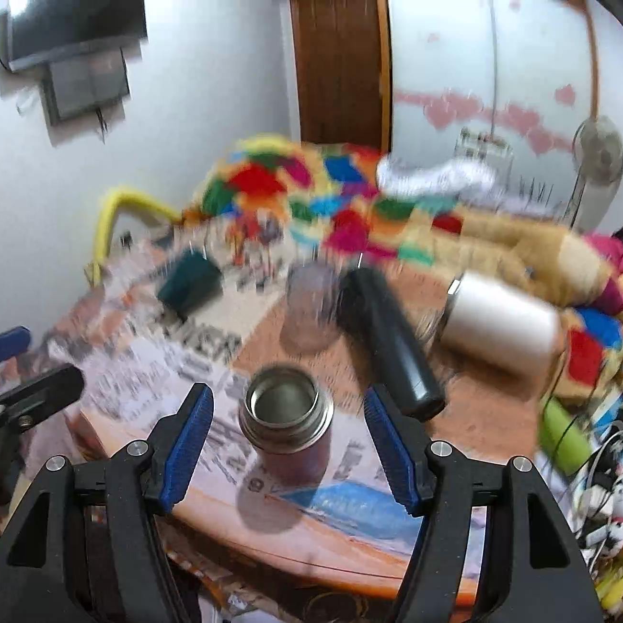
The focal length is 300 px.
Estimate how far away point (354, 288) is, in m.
0.329
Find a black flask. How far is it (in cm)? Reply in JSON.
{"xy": [387, 345], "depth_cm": 26.4}
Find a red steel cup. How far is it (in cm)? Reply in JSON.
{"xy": [288, 423], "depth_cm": 15.6}
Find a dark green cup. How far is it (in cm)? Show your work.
Position in the image: (189, 284)
Opposite edges: (163, 306), (214, 262)
Apparent span = sqrt((214 - 163)^2 + (306 - 262)^2) = 67 px
Real span: about 9.3 cm
Distance from the camera = focal length * real span / apparent span = 300 * 9.3 / 67 = 41.6 cm
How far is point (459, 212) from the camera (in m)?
0.636
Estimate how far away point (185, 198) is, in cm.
162.7
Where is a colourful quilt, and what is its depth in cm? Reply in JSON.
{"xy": [319, 201], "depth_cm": 83.3}
